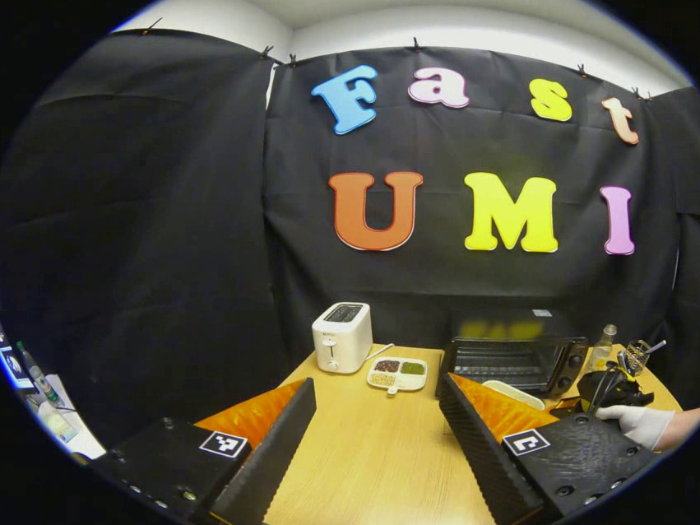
Who's farther from the camera here, the divided snack tray at column 400, row 371 or the point at column 207, row 426? the divided snack tray at column 400, row 371
Could you estimate how far the white toaster at column 343, row 348 is from the camera? Round it. Write numbers in words. sixty-one centimetres
How much distance separates the camera from the oven at column 513, row 360? Round it. Write numbers in words. fifty-three centimetres
How much distance lies between the white toaster at column 343, row 348 and the oven at column 513, row 360, point to point? Round it. Write numbers in words. forty-four centimetres
The point at column 224, row 387 — depth? Round it. Write numbers in words. seventy-one centimetres
Find the depth of the point at column 421, row 169. Round it. Write numbers in words. seventy-nine centimetres
